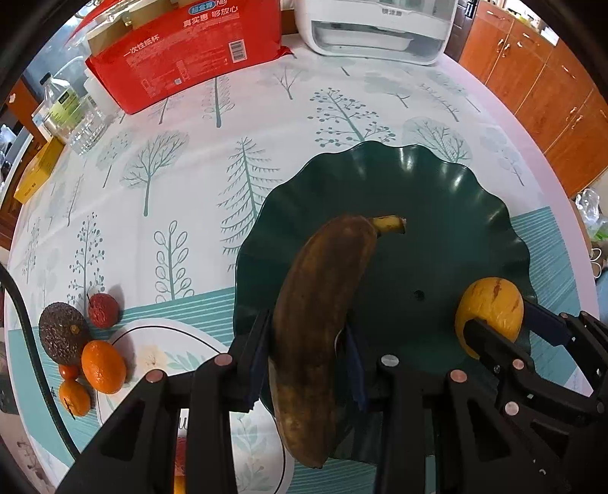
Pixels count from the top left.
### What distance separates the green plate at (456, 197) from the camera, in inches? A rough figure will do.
approx. 7 inches

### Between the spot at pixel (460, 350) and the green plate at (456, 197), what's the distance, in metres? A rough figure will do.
approx. 0.13 metres

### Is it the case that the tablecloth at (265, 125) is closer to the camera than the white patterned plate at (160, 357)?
no

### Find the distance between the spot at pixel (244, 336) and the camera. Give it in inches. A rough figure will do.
approx. 4 inches

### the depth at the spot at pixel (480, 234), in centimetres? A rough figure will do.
approx. 16 centimetres

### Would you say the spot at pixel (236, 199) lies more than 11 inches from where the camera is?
no

